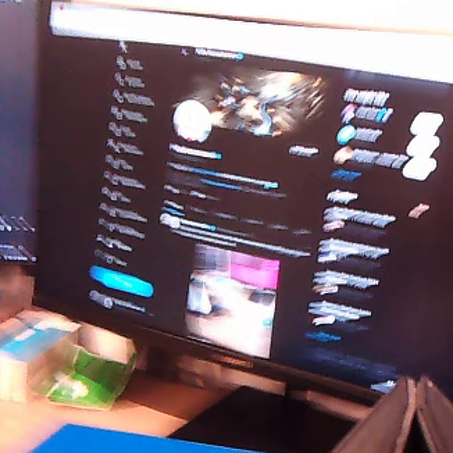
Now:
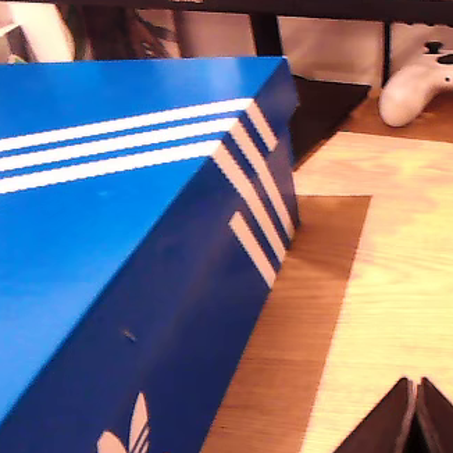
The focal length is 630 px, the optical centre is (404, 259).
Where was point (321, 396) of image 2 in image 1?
out of view
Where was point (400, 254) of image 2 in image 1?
out of view
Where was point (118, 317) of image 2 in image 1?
out of view
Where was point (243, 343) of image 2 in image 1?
out of view
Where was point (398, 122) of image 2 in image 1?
out of view
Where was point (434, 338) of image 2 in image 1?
out of view
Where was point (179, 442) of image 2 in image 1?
out of view
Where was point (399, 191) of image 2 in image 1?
out of view
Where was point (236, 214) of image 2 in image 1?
out of view
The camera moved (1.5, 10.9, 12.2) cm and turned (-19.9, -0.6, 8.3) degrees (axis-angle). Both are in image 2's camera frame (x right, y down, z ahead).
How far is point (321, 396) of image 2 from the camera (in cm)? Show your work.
In image 1: out of view, so can't triangulate
Estimated depth: about 30.3 cm
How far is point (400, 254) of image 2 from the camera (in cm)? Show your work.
In image 1: out of view, so can't triangulate
Estimated depth: about 40.1 cm
